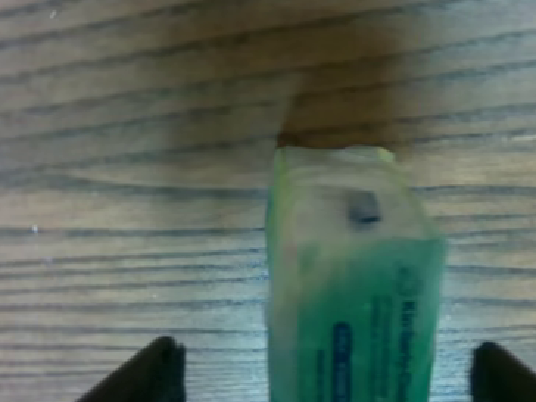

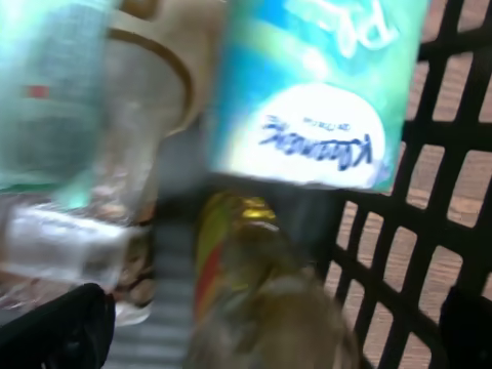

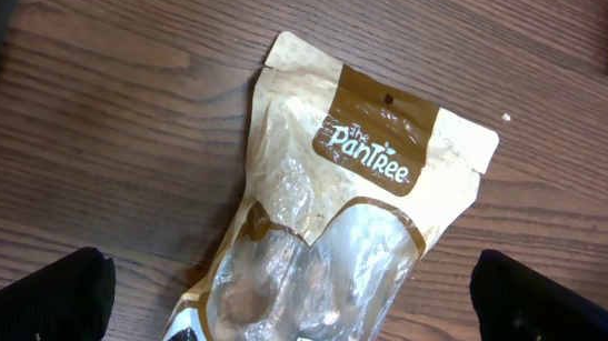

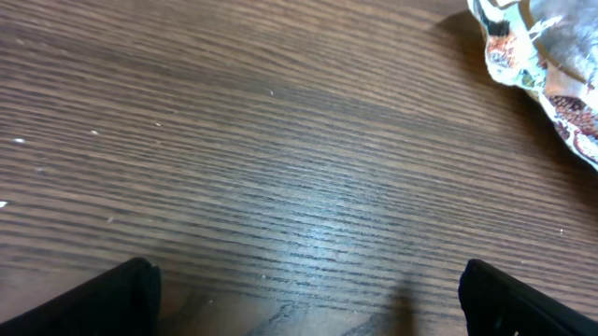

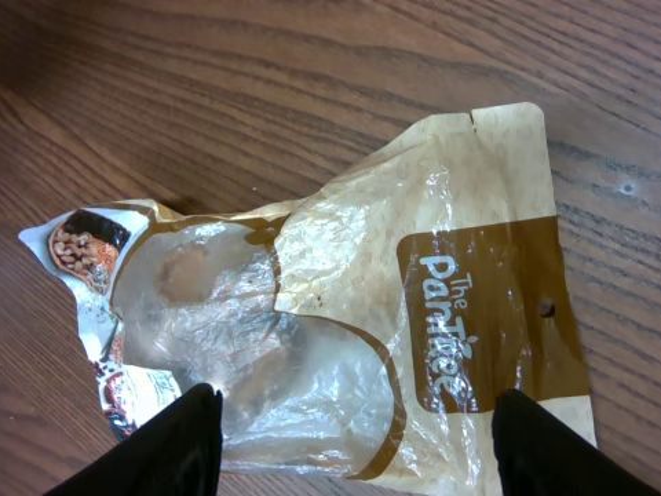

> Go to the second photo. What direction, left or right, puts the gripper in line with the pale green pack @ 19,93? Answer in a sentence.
The lateral correction needed for the pale green pack @ 19,93 is to the left.
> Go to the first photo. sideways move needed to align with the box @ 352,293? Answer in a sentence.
The off-center distance of the box @ 352,293 from the gripper centerline is 2 mm right.
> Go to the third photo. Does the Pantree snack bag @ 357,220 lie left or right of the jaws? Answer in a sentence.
The lateral correction needed for the Pantree snack bag @ 357,220 is to the right.
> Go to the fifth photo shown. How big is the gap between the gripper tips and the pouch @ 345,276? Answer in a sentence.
The Euclidean distance from the gripper fingertips to the pouch @ 345,276 is 71 mm.
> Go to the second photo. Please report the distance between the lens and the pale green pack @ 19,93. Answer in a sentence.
The depth of the pale green pack @ 19,93 is 122 mm.
